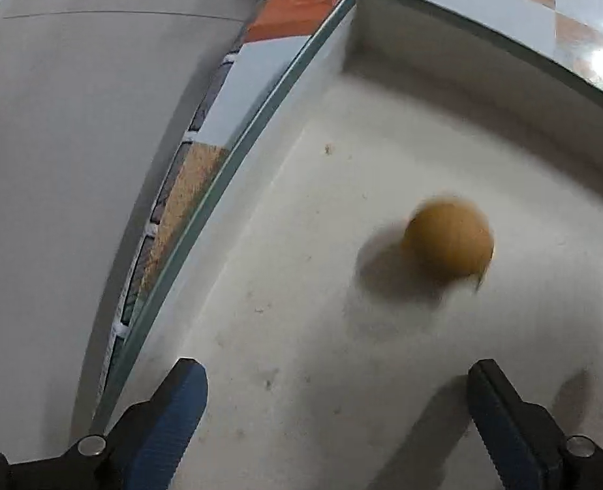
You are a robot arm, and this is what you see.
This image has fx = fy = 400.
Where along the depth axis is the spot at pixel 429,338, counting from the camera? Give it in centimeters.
approximately 12.1 centimeters
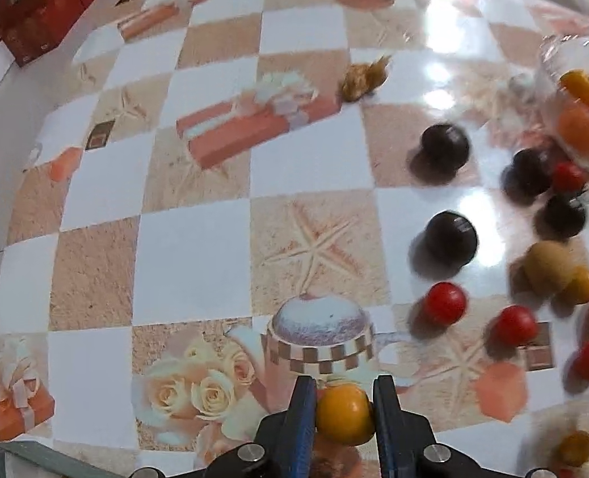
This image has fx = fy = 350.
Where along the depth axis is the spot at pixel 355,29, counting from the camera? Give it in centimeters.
approximately 24.4 centimeters
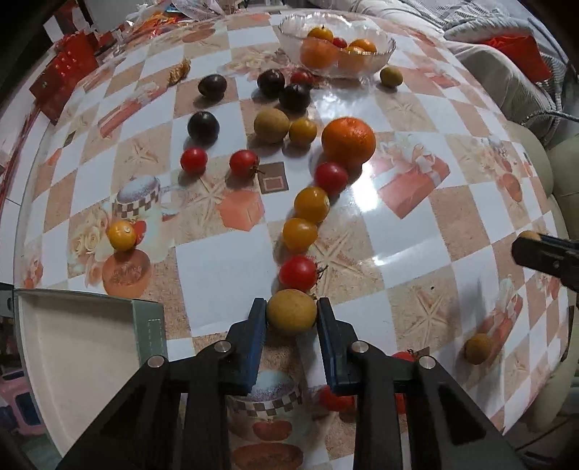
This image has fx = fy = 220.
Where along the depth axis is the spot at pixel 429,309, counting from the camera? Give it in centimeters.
approximately 13.8 centimeters
